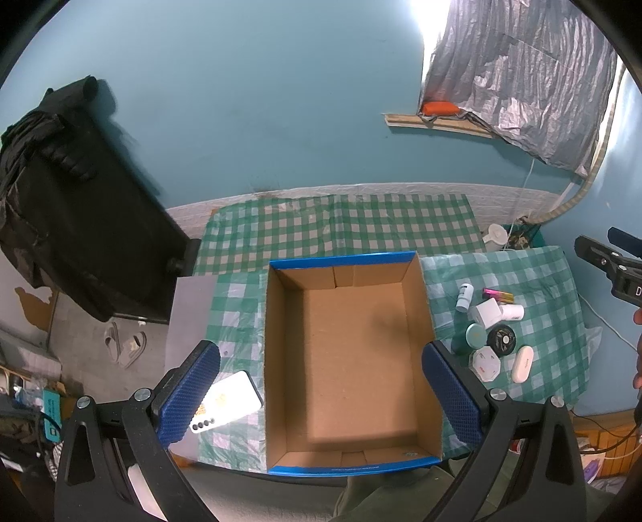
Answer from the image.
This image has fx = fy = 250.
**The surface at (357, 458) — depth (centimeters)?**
about 28 centimeters

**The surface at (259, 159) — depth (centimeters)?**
about 83 centimeters

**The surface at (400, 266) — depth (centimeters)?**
about 39 centimeters

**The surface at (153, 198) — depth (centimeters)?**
about 95 centimeters

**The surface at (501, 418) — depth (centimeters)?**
about 5 centimeters

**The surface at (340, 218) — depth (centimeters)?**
about 93 centimeters

